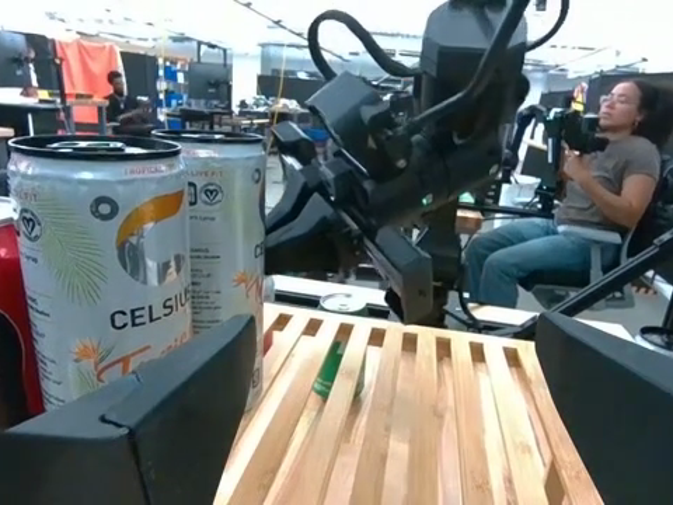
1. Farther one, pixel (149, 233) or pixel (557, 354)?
pixel (149, 233)
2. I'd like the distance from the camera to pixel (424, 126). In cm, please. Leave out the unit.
28.6
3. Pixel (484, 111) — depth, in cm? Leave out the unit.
28.5
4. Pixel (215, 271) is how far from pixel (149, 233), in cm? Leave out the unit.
5.8
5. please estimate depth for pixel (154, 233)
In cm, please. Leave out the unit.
16.2
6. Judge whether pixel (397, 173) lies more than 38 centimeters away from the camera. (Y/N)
N
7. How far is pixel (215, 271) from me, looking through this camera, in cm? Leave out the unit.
21.6
